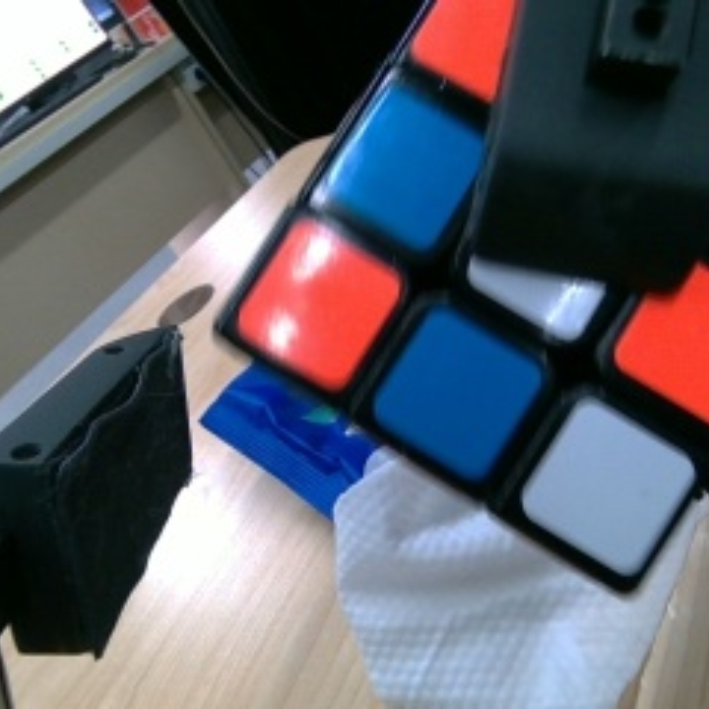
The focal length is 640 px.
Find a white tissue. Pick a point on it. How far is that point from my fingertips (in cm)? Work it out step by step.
Where the fingertips would meet: at (431, 365), depth ≈ 11.2 cm
White tissue: at (491, 627), depth ≈ 17.2 cm
Ahead = object depth - fingertip depth = 17.2 - 11.2 = 6.0 cm
Right of the fingertips ≈ 2.2 cm
Down from the fingertips ≈ 7.2 cm
Total distance = sqrt(ahead^2 + right^2 + down^2) = sqrt(6.0^2 + 2.2^2 + 7.2^2) = 9.6 cm
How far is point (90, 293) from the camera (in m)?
1.607
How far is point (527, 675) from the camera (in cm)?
16.5
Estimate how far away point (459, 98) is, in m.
0.080
